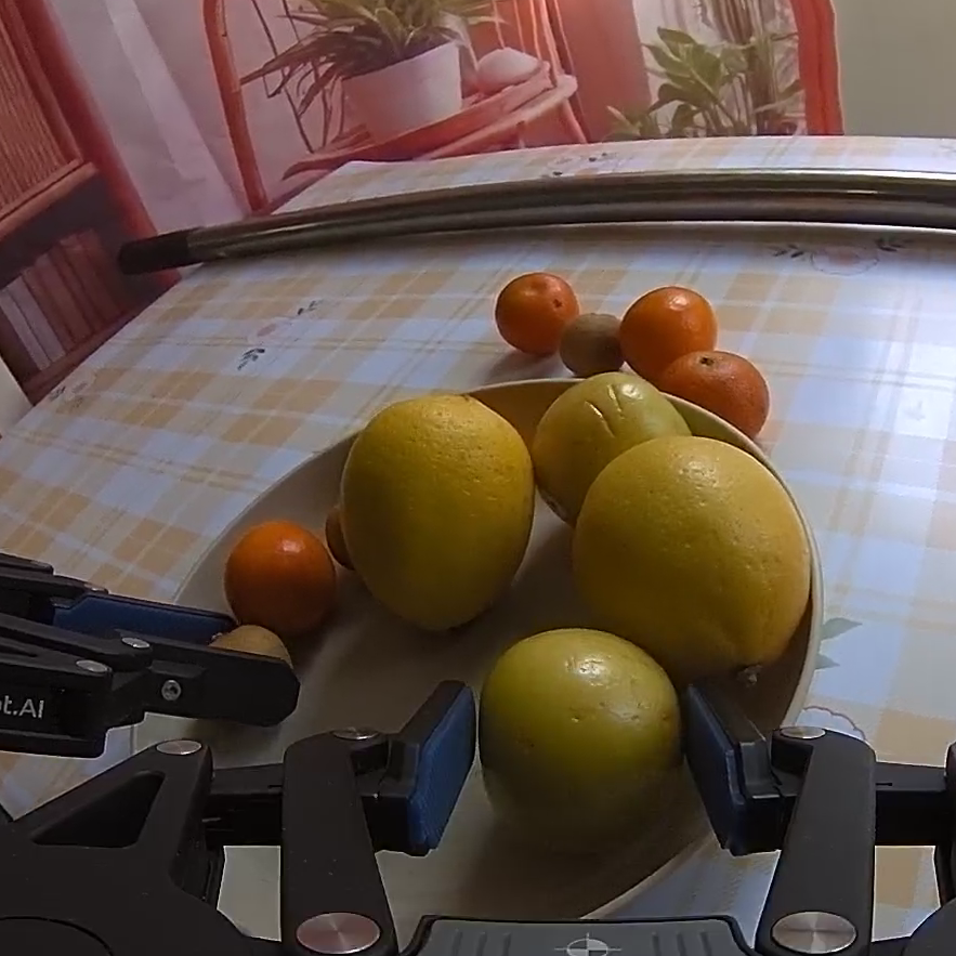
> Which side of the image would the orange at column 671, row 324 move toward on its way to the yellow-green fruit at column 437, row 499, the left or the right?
Left.
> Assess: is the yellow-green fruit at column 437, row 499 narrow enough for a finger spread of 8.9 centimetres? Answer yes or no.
Yes.
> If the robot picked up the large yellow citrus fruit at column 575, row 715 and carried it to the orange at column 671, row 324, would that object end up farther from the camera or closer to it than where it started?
Farther.
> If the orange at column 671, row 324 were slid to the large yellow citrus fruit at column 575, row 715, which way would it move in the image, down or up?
Down.
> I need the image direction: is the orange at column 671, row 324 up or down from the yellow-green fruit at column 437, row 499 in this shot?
Up.
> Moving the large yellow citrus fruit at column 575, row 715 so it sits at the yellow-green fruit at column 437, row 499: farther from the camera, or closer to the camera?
Farther.
